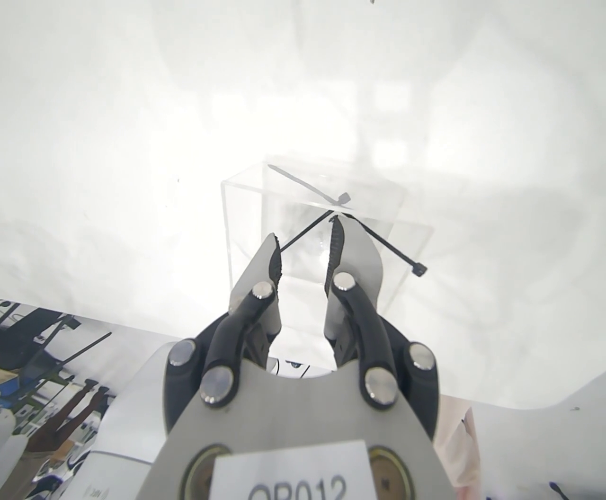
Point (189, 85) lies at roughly 11 cm from the camera.
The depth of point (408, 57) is 9 cm.
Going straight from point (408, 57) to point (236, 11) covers 8 cm.
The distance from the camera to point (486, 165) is 10 cm.
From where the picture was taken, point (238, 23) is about 9 cm away.
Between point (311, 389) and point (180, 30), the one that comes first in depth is point (311, 389).
